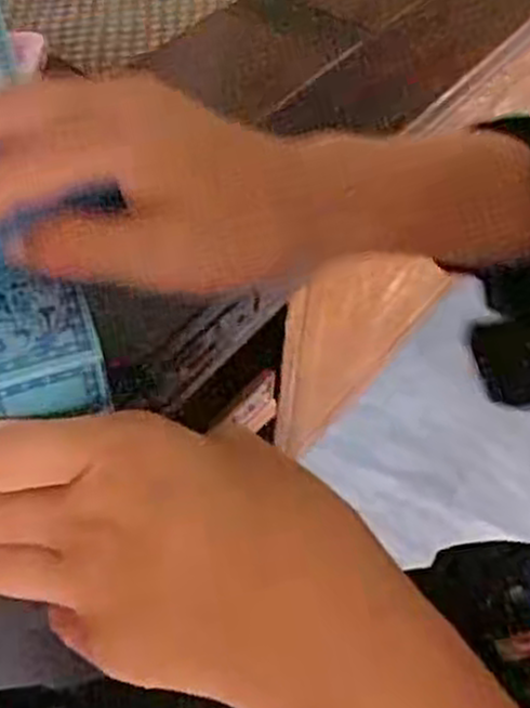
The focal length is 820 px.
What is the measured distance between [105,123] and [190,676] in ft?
0.525

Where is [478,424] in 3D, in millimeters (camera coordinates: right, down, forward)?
(263, 77, 1143)

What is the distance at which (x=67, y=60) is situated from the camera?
49.2cm

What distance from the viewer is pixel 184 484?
9.67 inches

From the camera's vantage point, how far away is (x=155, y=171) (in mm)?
244

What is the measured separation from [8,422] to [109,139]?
0.092 metres

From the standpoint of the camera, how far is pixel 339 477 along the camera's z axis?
3.706 feet

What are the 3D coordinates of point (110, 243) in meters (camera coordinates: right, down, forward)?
(-0.047, -0.034, 0.242)

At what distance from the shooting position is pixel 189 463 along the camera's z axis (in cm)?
24.9

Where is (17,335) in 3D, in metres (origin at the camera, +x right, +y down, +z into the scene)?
(-0.076, -0.006, 0.247)

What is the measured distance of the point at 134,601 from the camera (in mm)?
249

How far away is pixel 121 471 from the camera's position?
0.247 meters

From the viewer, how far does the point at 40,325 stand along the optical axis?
0.250 meters

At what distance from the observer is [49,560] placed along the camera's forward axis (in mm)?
262
